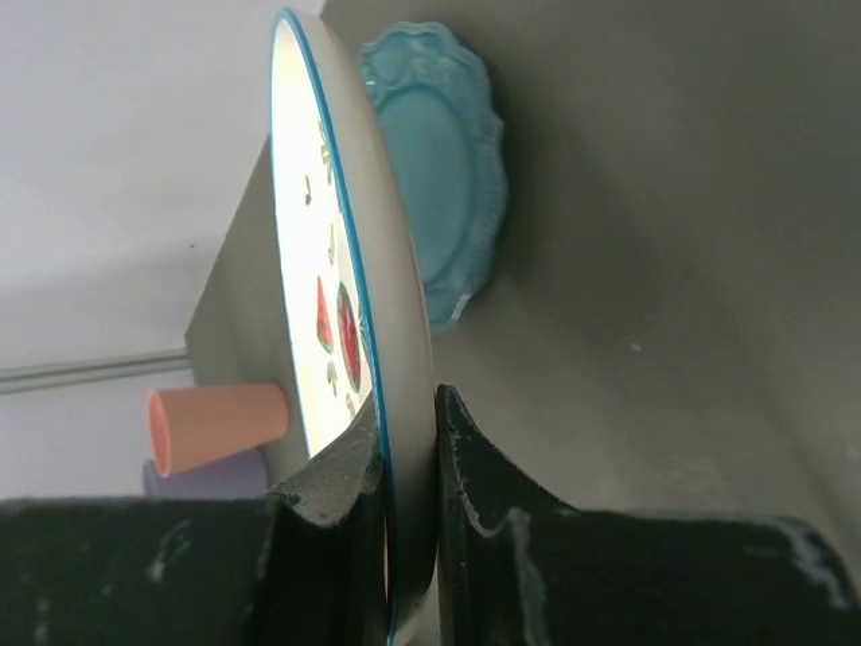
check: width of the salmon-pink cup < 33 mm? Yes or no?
No.
